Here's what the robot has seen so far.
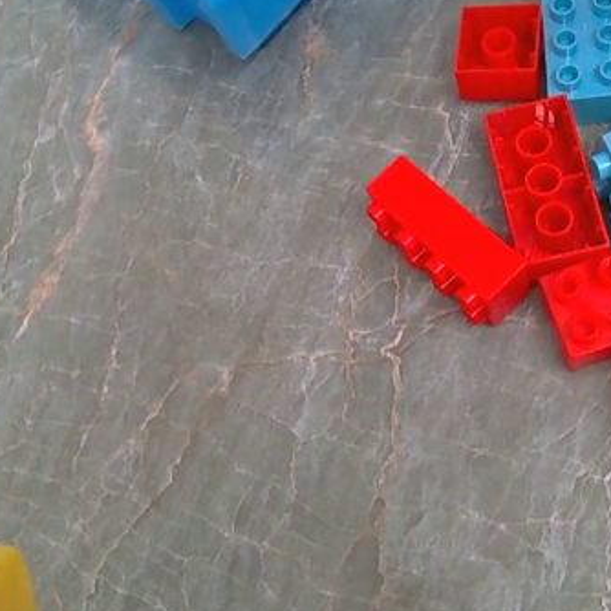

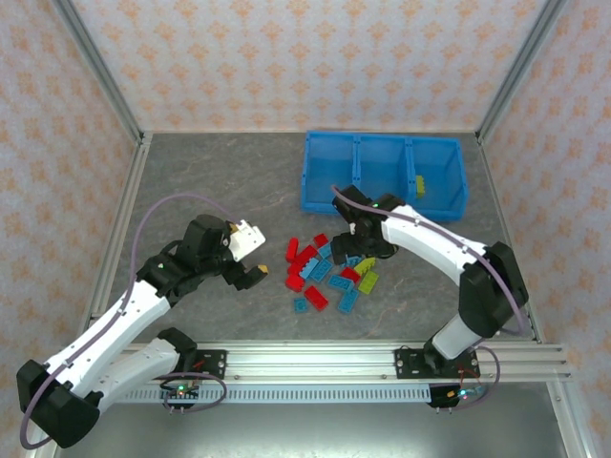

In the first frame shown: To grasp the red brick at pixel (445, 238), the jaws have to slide right.
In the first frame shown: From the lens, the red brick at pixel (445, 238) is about 9.9 inches away.
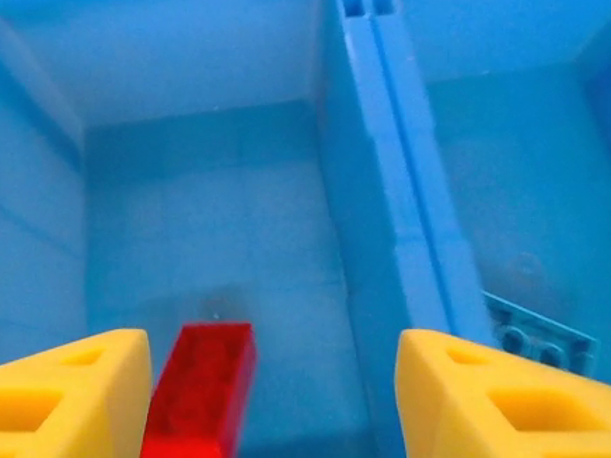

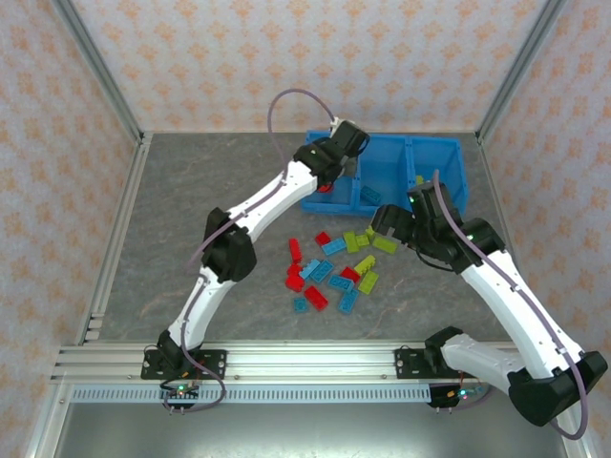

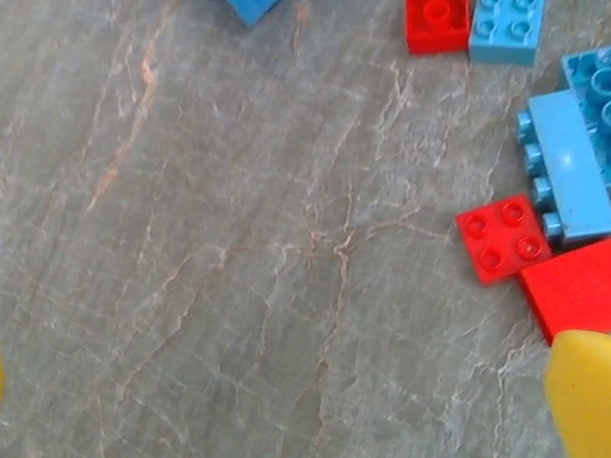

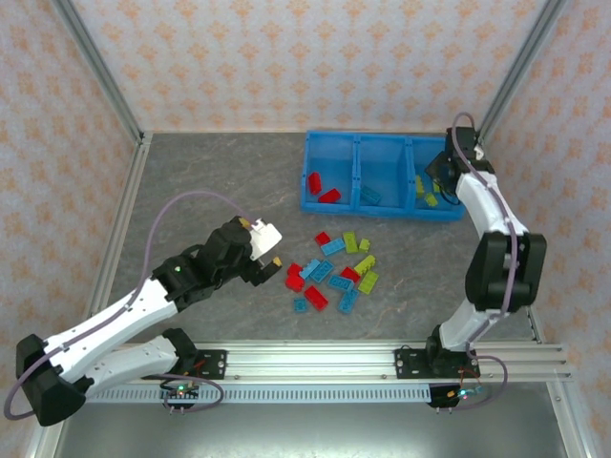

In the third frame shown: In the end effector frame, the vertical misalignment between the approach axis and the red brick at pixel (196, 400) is 3.8 inches down.
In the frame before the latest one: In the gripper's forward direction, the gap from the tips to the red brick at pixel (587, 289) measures 3.9 inches.
